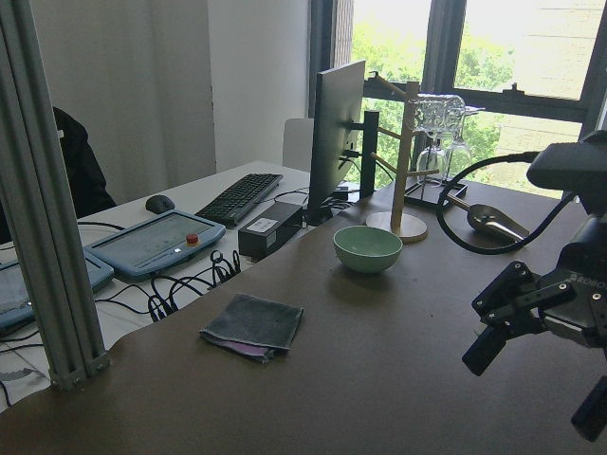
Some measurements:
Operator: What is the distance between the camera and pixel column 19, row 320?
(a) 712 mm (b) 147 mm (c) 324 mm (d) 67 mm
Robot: a
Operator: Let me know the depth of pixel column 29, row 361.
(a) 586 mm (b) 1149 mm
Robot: a
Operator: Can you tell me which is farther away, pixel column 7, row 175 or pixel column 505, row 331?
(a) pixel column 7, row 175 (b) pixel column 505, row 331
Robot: a
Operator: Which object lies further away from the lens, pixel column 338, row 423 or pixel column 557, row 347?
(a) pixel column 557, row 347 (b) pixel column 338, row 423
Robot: a
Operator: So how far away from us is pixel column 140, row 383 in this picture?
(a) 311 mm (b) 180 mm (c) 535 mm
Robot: c
